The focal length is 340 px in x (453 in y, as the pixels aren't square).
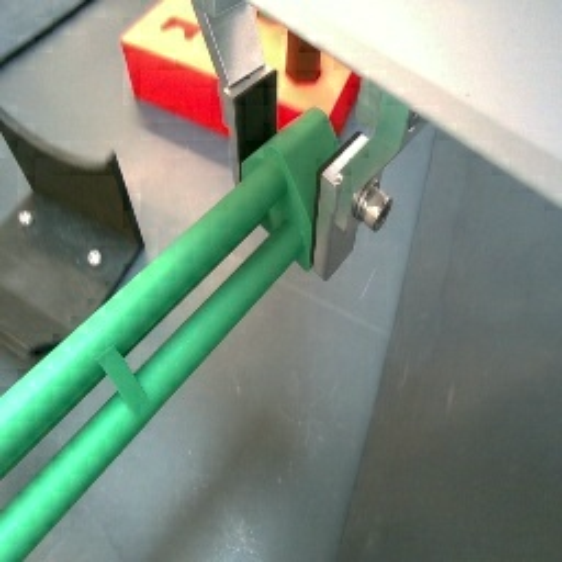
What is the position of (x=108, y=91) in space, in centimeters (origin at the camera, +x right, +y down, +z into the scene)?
(-19.3, -16.6, 39.5)

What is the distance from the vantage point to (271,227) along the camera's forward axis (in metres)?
0.14

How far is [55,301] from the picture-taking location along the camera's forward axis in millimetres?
259

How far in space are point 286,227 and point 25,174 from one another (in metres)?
0.28

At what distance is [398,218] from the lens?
0.32 meters

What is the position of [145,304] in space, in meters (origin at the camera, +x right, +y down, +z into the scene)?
(-0.038, 0.005, 0.100)

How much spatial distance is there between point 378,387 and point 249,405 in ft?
0.30

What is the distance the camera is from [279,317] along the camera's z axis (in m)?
0.27

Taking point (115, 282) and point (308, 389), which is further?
point (115, 282)

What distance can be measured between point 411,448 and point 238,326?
0.13 meters

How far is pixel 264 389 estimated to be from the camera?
9.39 inches

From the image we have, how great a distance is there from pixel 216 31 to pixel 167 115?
288mm

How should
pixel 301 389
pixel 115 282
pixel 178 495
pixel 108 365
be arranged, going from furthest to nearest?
1. pixel 115 282
2. pixel 301 389
3. pixel 178 495
4. pixel 108 365

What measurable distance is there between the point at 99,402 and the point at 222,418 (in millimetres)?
85

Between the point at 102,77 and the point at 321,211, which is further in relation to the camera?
the point at 102,77

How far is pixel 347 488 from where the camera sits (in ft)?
0.69

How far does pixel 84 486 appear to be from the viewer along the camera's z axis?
0.319 ft

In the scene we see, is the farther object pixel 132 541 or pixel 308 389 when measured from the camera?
pixel 308 389

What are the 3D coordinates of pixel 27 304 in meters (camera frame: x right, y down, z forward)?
(-0.187, 0.013, 0.257)

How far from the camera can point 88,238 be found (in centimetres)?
28.7

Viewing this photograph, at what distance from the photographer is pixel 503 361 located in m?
0.18

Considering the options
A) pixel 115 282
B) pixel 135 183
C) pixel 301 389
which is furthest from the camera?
pixel 135 183

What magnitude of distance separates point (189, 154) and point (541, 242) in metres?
0.30
